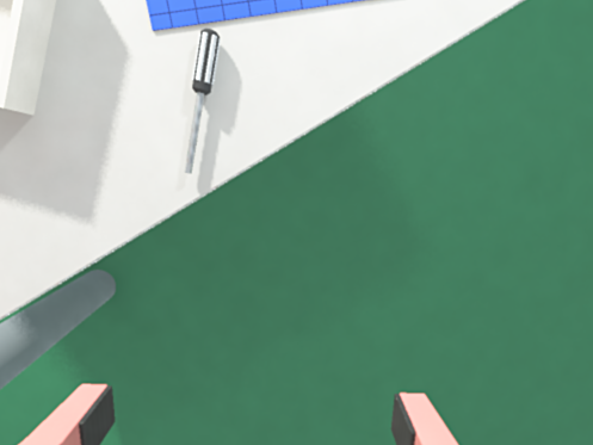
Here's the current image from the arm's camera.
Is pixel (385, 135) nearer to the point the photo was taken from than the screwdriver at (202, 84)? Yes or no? No
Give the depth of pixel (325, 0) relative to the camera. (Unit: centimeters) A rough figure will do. 39 cm
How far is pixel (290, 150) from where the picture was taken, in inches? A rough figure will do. 41 in
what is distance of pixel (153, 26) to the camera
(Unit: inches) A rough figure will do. 15 in
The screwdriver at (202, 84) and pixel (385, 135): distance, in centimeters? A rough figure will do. 77 cm
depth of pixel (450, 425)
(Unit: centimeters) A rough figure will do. 120 cm
